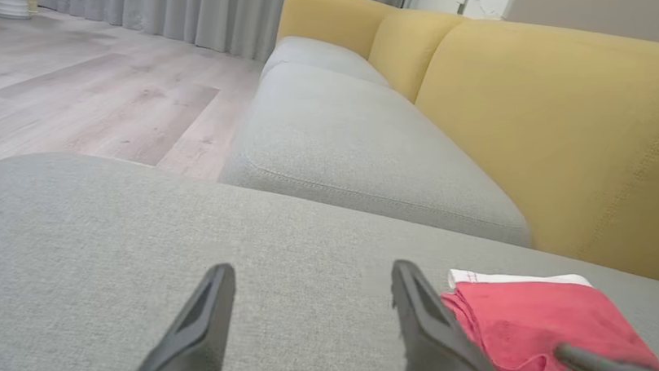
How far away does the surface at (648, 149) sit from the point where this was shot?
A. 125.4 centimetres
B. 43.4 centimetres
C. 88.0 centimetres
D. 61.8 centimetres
D
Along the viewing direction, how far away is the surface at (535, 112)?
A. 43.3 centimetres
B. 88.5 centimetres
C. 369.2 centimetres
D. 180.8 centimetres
B
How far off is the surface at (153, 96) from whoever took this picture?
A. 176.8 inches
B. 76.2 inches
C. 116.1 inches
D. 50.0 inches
B
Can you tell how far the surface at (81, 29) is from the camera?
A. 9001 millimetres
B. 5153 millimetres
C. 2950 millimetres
C
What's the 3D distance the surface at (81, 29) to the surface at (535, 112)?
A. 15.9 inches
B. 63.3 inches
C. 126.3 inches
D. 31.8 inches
C
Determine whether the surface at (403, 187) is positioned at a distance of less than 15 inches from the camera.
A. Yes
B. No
B
